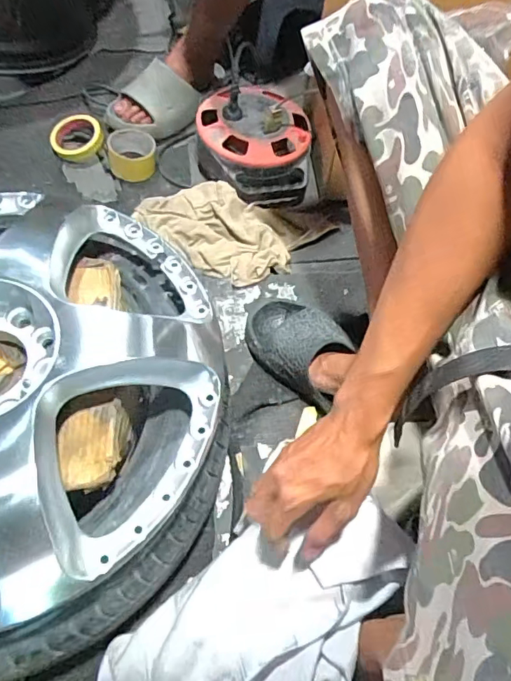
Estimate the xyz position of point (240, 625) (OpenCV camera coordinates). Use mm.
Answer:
(-15, 284, 496)

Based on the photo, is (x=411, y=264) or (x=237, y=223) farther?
(x=237, y=223)

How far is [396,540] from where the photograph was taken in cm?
51.3

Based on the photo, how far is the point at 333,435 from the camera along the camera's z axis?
1.406 ft

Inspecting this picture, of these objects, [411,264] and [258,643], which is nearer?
[411,264]

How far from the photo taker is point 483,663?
178 mm

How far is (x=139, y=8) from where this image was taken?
1.20 meters

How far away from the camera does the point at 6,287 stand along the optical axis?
481 mm

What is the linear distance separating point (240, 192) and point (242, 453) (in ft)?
1.44

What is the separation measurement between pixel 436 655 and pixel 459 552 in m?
0.05

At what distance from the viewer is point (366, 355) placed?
16.45 inches

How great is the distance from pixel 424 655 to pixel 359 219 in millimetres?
447

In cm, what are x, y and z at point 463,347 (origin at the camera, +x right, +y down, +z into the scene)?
(15.6, 0.5, 37.2)

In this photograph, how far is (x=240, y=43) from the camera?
94.8 cm

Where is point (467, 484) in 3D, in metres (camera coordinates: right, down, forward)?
(0.113, 0.077, 0.267)

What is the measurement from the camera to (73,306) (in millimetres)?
452

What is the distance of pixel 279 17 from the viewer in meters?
0.94

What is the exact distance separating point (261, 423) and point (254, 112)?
54.4 cm

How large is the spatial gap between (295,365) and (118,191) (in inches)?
18.86

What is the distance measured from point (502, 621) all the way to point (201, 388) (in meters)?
0.32

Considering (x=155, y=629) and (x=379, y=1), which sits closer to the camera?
(x=379, y=1)

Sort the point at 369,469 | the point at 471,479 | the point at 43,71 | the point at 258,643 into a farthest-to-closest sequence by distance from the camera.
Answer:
the point at 43,71 > the point at 258,643 > the point at 369,469 > the point at 471,479

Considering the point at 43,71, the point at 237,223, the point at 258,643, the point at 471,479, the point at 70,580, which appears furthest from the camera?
the point at 43,71
